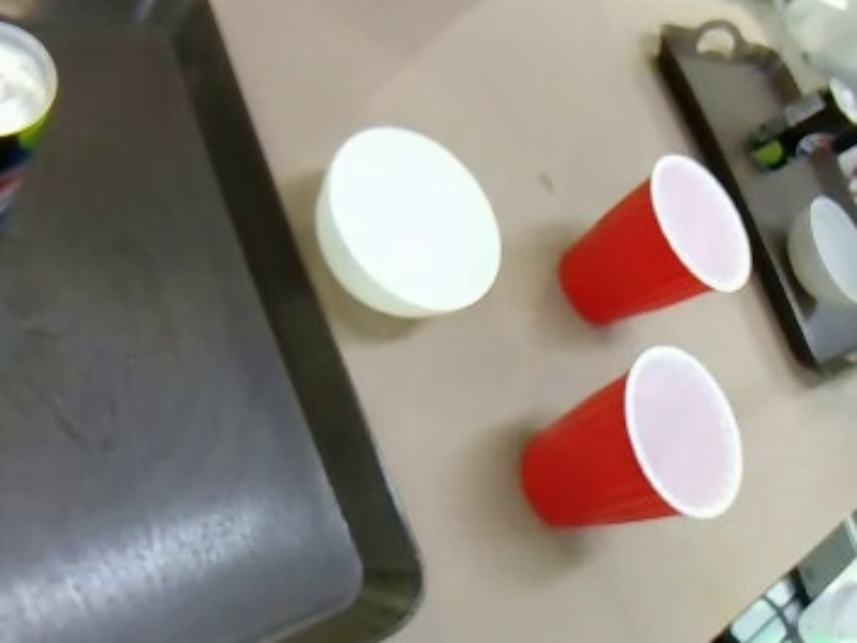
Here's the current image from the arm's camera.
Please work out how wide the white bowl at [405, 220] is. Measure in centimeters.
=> approx. 11.9 cm
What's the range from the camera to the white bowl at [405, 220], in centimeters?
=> approx. 50.4 cm
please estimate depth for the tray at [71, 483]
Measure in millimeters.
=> approx. 377 mm
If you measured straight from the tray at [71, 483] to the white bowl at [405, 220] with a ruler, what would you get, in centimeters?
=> approx. 24.3 cm
